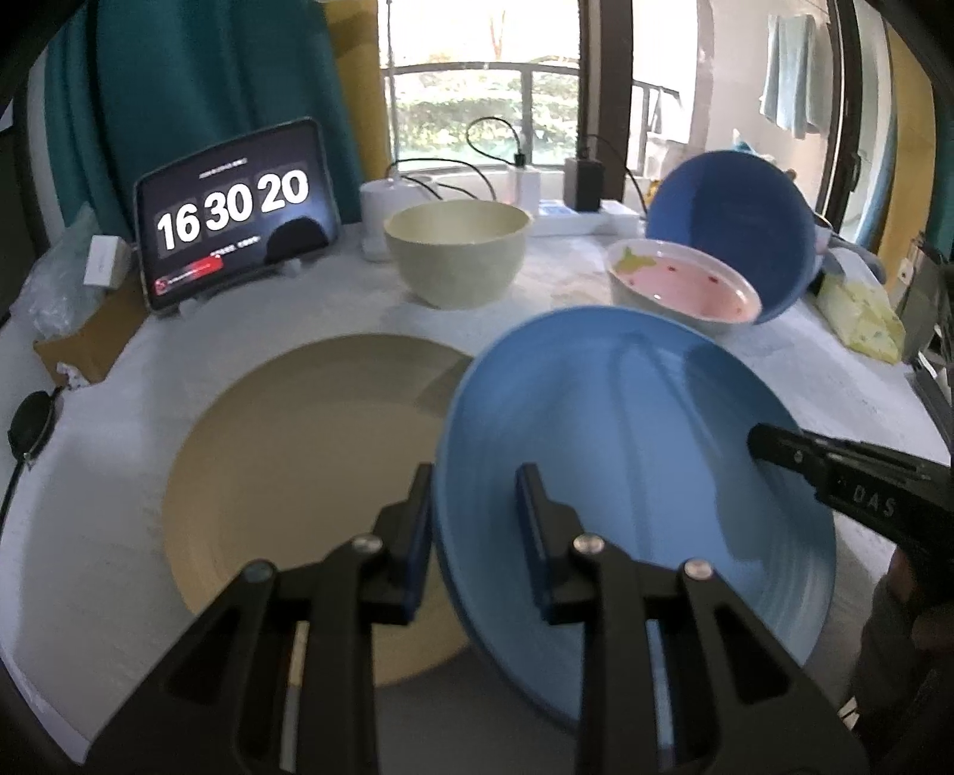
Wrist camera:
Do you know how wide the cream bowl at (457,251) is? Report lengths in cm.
Approximately 9.8 centimeters.

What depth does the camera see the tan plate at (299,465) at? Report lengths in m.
Approximately 0.173 meters.

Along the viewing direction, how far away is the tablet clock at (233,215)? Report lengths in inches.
Approximately 12.1 inches.

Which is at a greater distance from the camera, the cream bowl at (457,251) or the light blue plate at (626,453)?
The cream bowl.

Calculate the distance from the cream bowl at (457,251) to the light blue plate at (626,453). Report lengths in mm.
Approximately 163 millimeters.

